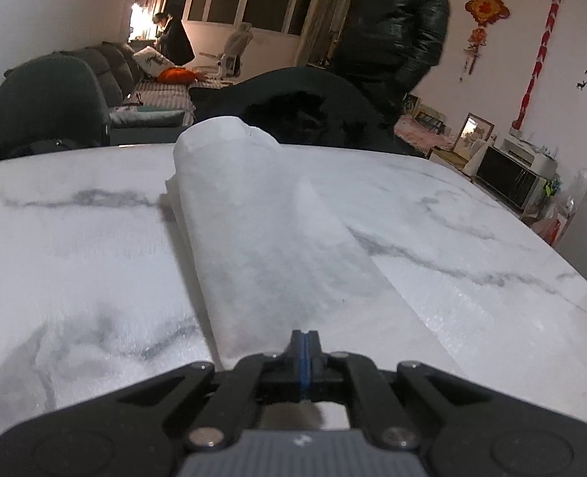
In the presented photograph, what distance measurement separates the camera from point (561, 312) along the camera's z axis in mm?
254

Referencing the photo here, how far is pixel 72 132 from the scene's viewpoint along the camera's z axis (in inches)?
30.64

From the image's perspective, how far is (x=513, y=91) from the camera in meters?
1.934

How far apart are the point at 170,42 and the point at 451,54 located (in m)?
2.926

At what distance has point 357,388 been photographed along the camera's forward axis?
0.253 feet

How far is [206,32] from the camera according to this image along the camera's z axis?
12.302ft

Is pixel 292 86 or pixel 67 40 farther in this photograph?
pixel 67 40

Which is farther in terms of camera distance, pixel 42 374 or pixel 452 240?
pixel 452 240

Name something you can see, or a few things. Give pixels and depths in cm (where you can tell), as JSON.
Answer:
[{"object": "marble table", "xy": [55, 242], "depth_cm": 18.3}, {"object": "grey chair", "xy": [37, 103]}, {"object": "white shopping bag", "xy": [259, 242]}, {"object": "dark jacket", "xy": [395, 28]}, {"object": "dark garment", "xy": [294, 107], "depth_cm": 73.4}]

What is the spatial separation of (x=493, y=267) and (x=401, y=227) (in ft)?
0.356

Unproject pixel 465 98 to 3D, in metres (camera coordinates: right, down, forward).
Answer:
(1.486, -1.256, 2.371)

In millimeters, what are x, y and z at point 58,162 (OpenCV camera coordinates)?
(-253, -88, 278)

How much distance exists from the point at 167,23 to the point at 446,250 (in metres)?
4.031

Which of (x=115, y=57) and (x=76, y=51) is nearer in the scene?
(x=76, y=51)

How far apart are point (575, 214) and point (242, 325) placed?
6.421ft

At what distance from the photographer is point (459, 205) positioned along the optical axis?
415 millimetres

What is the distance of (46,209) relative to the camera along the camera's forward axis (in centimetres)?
21.0

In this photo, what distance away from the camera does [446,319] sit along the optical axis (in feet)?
0.679
